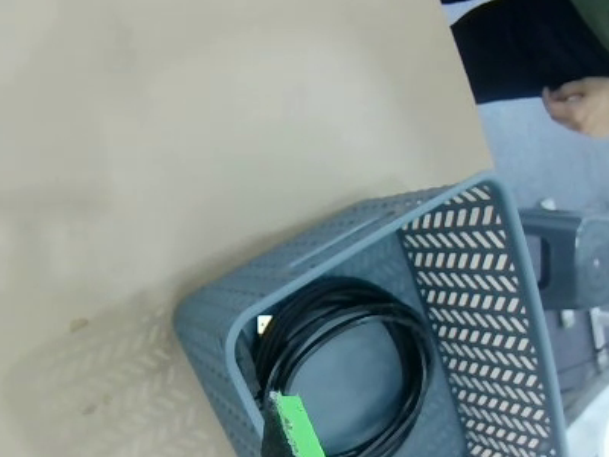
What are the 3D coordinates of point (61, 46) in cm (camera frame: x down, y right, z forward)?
(-13.6, -17.6, 36.7)

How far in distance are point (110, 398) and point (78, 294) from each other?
0.075m

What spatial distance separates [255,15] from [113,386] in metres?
0.277

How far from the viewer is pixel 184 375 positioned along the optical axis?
357 millimetres

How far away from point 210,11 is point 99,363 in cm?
26.0

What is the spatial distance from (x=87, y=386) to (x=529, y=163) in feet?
5.133

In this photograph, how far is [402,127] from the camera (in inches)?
14.92

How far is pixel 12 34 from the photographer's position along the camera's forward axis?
36.4cm

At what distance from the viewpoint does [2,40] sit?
362 mm

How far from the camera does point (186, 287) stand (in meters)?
0.362

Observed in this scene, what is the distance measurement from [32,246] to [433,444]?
0.358m

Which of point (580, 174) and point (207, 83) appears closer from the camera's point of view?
point (207, 83)

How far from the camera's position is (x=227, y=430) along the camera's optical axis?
13.40 inches

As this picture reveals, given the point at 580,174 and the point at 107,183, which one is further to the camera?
the point at 580,174

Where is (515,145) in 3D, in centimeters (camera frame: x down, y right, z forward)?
(-26.0, 65.1, 162.4)

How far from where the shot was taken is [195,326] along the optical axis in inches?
12.41

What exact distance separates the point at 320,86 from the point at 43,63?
202 millimetres

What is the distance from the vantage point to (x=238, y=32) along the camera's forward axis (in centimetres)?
37.5

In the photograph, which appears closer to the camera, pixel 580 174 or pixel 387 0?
pixel 387 0

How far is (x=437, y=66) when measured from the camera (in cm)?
38.4

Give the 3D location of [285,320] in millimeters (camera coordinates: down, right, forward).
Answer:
(62, -13, 369)
